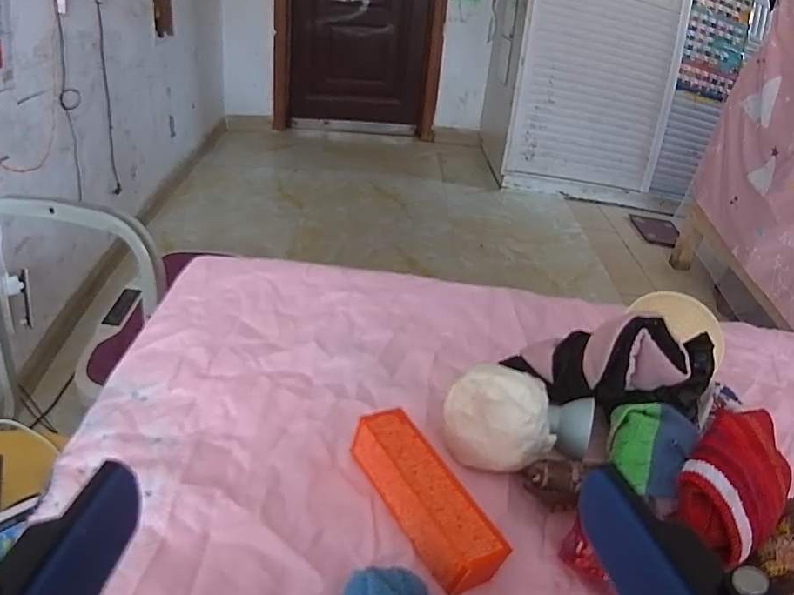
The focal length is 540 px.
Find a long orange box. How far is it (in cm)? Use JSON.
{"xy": [454, 538], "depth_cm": 19.5}
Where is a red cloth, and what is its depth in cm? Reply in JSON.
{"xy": [735, 480], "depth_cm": 19.1}
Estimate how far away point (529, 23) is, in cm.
193.7
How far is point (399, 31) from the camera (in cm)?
254.2
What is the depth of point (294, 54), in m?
2.628
